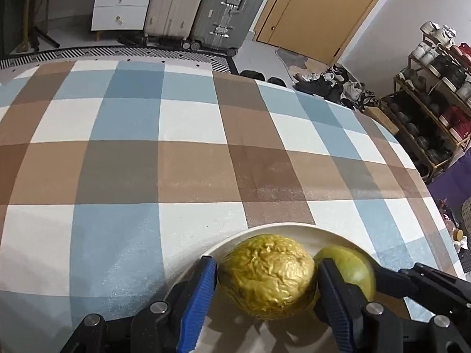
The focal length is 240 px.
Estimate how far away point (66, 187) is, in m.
0.126
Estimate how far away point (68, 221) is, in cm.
11.6
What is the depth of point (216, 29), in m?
1.130
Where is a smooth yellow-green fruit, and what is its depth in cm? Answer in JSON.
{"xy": [355, 269], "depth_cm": 13.3}
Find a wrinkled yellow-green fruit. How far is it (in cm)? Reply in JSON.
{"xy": [267, 274], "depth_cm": 10.4}
